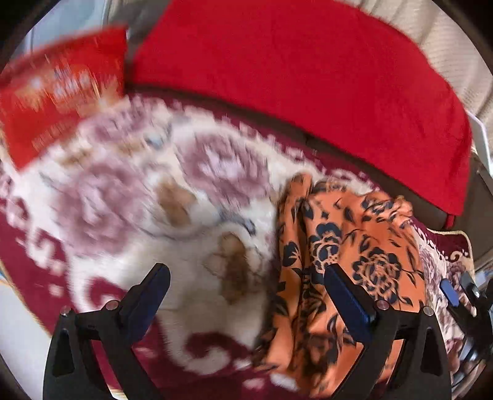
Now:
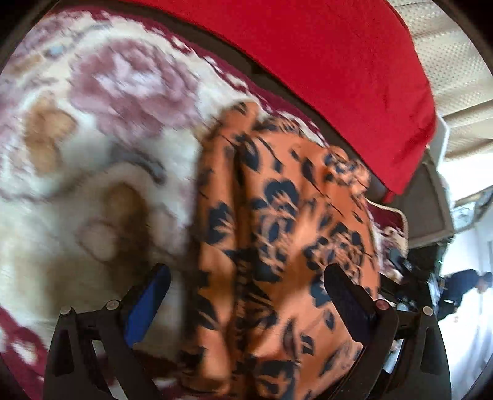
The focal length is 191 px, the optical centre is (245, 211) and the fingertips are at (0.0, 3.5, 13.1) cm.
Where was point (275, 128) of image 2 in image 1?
[324, 189]
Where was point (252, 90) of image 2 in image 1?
[309, 156]
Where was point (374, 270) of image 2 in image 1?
[414, 284]
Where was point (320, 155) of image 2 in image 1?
[358, 203]
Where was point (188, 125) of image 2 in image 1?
[266, 195]
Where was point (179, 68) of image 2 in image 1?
[251, 152]
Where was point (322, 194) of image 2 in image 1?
[360, 229]
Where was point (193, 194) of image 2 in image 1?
[274, 240]
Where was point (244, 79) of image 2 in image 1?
[300, 148]
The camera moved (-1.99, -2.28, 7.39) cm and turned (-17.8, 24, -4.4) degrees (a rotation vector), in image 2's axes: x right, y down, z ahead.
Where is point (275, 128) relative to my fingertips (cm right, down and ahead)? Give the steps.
Match in image 1: (324, 189)
Lens distortion: too large to triangulate
Depth by eye: about 15.2 cm
Right of the camera: about 2.7 cm
Down from the camera: about -7.2 cm
From the fingertips = (right, down, depth) - fingertips = (2.7, -7.2, 15.2) - (0.0, 3.5, 13.1) = (2.7, -10.7, 2.1) cm
Would the fingertips close on that exact spot? no
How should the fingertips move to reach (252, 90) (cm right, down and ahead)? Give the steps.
Match in image 1: (309, 156)
Lens distortion: too large to triangulate
Depth by eye: about 24.0 cm
Right of the camera: about 1.1 cm
Down from the camera: about -17.9 cm
From the fingertips = (right, down, depth) - fingertips = (1.1, -17.9, 24.0) - (0.0, 3.5, 13.1) = (1.1, -21.4, 10.9) cm
Would the fingertips close on that exact spot? no
